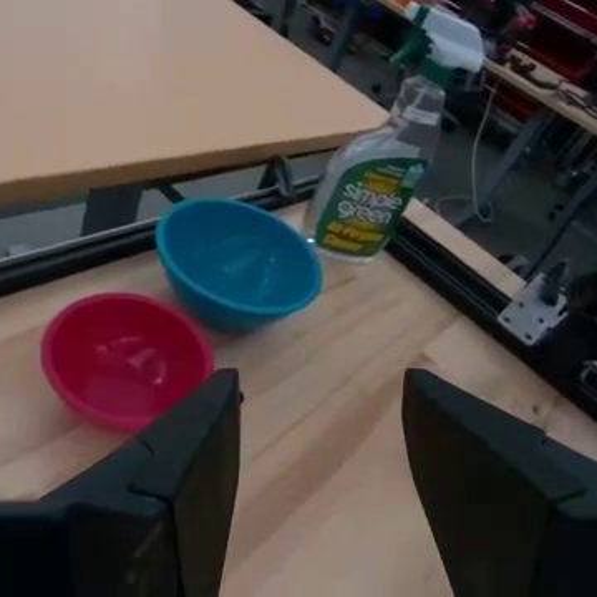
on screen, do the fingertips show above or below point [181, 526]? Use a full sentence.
In the frame, the fingertips are above point [181, 526].
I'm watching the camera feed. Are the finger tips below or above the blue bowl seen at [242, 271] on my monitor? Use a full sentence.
In the image, the finger tips are below the blue bowl seen at [242, 271].
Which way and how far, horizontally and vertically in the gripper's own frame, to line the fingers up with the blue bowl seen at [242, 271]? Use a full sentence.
It's 5.2 centimeters left and 9.7 centimeters down in the gripper's frame.
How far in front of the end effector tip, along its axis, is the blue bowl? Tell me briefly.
42.0 centimeters.
